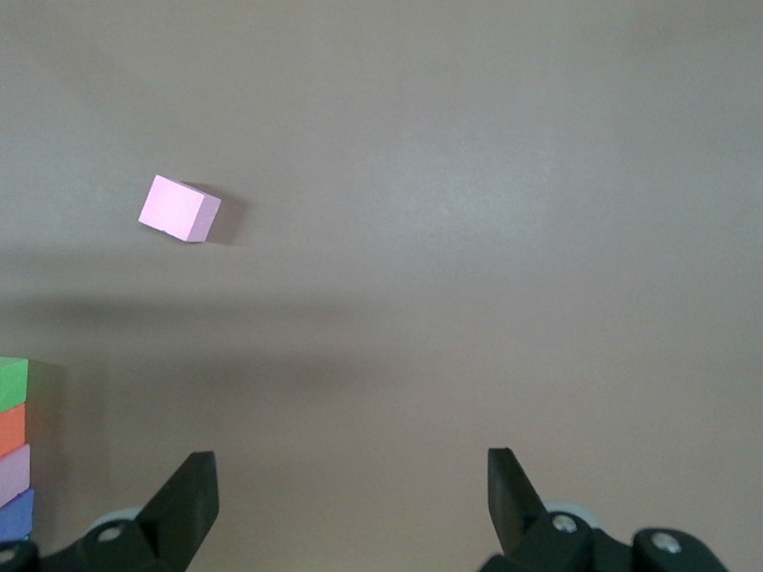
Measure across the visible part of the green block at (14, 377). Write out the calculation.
Real size ≈ 6.4 cm
Edges: (14, 358), (14, 406)
Apparent size = 406 − 358 = 48 px
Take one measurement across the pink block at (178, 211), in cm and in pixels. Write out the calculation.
Real size ≈ 6.2 cm
Edges: (169, 234), (189, 186)
Apparent size = √((189 − 169)² + (234 − 186)²) = 52 px
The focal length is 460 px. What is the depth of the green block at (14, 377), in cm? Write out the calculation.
Distance = focal length × real size ÷ apparent size = 460 × 6.4 ÷ 48 = 61.3 cm
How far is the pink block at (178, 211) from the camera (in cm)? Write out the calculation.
Distance = focal length × real size ÷ apparent size = 460 × 6.2 ÷ 52 = 54.8 cm
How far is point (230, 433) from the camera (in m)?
0.634
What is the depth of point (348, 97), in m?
0.581
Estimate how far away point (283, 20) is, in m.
0.571
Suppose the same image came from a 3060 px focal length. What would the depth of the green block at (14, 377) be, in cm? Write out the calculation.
Distance = focal length × real size ÷ apparent size = 3060 × 6.4 ÷ 48 = 408.0 cm
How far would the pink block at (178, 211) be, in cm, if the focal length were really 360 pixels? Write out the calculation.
Distance = focal length × real size ÷ apparent size = 360 × 6.2 ÷ 52 = 42.9 cm
